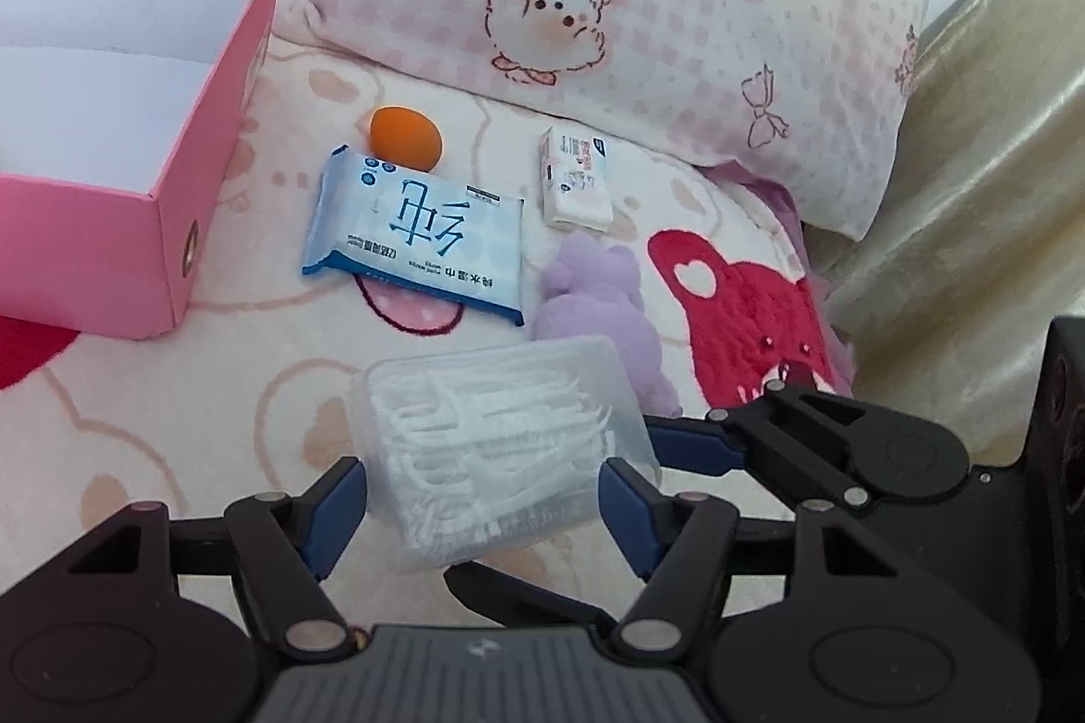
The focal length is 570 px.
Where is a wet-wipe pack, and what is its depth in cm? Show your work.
Position in the image: (425, 232)
Edge pixels: (316, 208), (520, 257)
Size in the image = √((520 − 316)² + (257 − 208)²) = 210 px
True size ≈ 11.8 cm
Depth = focal length × true size / size in the image = 570 × 11.8 / 210 = 32.0 cm
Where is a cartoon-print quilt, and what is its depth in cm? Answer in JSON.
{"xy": [4, 436], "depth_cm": 18.1}
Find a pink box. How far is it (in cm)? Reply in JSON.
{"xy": [98, 50], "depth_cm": 28.5}
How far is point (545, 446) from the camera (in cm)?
16.2
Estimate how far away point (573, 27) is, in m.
0.38
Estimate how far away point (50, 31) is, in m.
0.26
